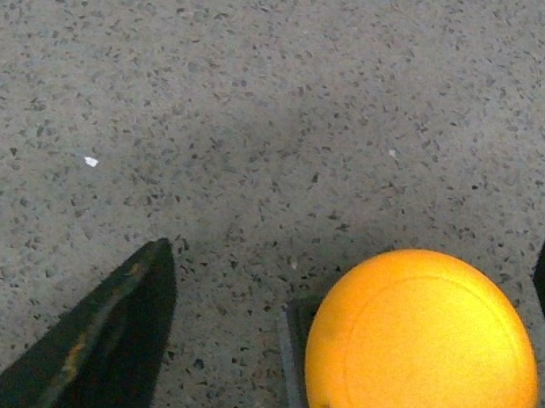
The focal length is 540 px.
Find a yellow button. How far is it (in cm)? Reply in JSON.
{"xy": [422, 368], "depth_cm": 8.5}
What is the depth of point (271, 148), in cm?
17.7
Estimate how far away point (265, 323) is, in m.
0.153
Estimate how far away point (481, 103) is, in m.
0.197
